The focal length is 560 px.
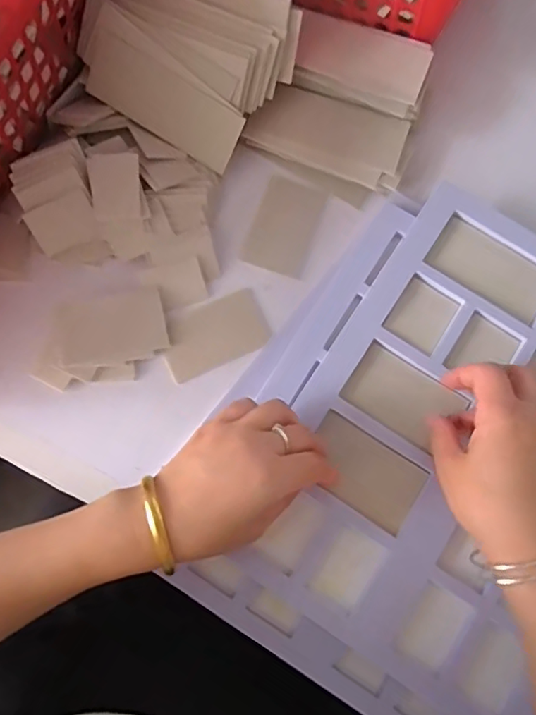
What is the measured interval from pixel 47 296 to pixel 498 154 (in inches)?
16.98

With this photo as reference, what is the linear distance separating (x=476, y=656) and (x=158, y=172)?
1.476 feet

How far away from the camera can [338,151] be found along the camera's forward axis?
1.637ft

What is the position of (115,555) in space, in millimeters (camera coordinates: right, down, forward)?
(-91, 118, 331)

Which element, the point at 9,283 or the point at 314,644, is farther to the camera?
the point at 9,283

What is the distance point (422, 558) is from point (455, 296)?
0.663 ft

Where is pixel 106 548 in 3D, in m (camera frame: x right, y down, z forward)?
(-0.096, 0.113, 0.330)

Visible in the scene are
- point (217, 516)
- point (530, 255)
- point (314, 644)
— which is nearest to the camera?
point (217, 516)

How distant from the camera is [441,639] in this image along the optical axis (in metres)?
0.393

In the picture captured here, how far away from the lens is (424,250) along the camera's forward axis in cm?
44.9

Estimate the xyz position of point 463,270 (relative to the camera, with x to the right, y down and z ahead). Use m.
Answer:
(0.159, -0.071, 0.453)

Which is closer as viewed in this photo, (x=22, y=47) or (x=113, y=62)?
(x=22, y=47)

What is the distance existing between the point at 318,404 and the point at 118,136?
0.297 meters

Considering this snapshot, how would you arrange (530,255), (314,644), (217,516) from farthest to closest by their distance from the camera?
(530,255) > (314,644) > (217,516)

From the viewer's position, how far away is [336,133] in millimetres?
497

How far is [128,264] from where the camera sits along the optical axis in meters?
0.478

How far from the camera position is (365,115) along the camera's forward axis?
48.9 centimetres

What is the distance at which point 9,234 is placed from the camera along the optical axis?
0.487 meters

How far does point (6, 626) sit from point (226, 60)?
43.3cm

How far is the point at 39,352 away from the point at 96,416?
0.237 feet

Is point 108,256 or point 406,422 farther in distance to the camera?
point 108,256

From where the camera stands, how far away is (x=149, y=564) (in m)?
0.334

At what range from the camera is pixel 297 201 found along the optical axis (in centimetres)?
50.2
